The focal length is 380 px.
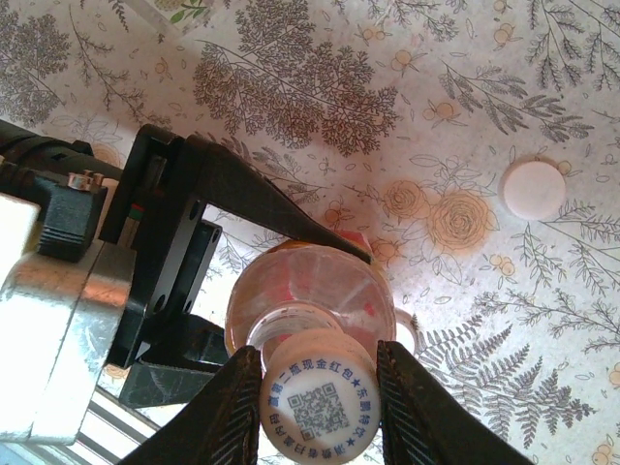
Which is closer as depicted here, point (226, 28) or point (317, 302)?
point (317, 302)

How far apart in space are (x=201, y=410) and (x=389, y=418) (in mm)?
42

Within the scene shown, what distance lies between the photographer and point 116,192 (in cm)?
13.7

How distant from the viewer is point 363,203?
0.895 feet

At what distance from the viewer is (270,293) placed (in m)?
0.138

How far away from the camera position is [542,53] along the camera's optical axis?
0.250 meters

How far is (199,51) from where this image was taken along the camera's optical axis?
282 mm

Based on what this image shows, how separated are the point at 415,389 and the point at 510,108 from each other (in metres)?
0.250

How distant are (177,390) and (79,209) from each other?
90 mm

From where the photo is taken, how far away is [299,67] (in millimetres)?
273

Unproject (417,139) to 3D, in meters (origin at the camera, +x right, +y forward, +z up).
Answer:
(0.074, 0.265, 0.068)

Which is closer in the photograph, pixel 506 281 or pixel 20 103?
pixel 506 281

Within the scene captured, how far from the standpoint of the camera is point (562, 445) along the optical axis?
0.265m

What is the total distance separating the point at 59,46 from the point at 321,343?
0.338 metres

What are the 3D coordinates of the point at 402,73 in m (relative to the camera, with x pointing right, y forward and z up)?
(0.064, 0.263, 0.114)

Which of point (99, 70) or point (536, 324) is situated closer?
point (536, 324)

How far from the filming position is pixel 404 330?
0.266 meters
